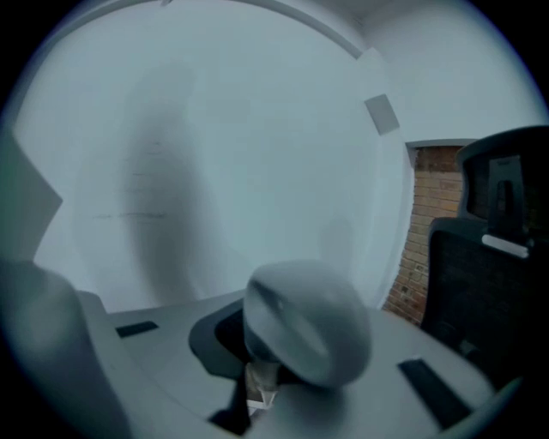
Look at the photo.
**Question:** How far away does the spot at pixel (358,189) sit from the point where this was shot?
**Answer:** roughly 23.3 inches

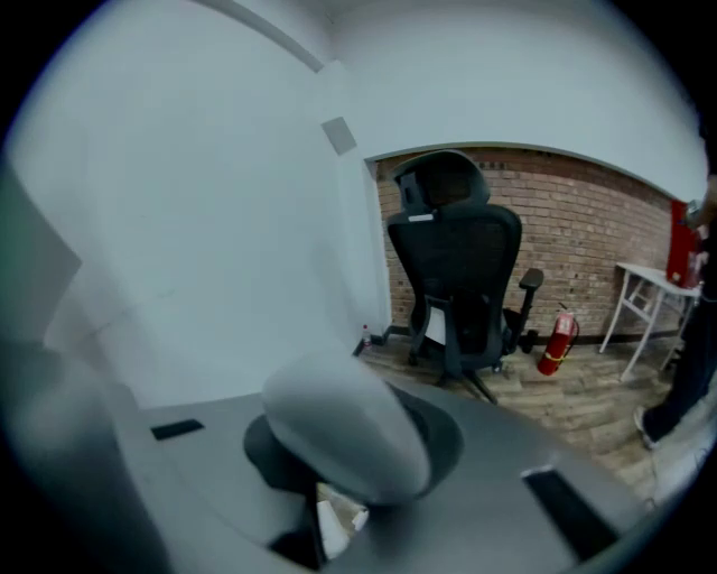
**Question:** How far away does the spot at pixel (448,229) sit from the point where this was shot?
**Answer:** roughly 17.3 inches

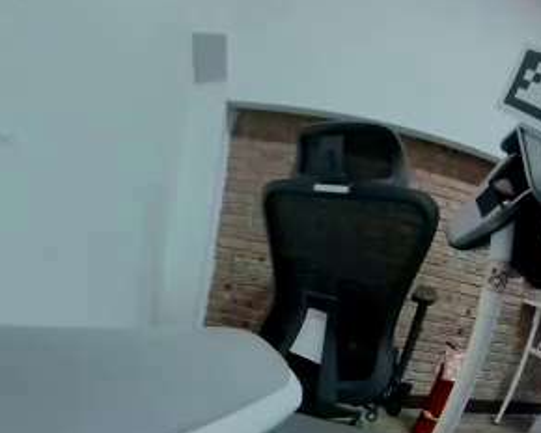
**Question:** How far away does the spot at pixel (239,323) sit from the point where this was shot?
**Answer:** roughly 58.8 inches

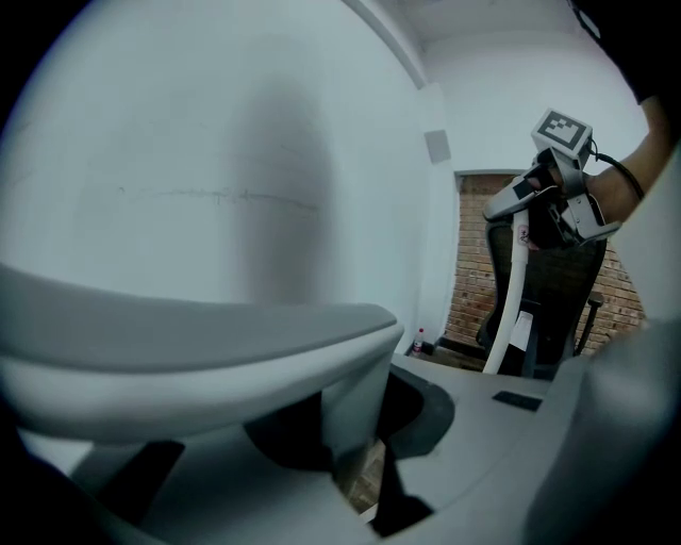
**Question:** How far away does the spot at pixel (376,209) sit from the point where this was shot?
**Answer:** roughly 20.5 inches

